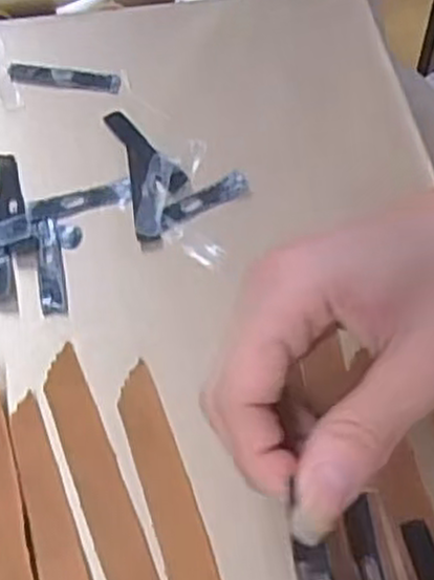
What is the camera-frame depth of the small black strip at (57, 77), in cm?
38.3
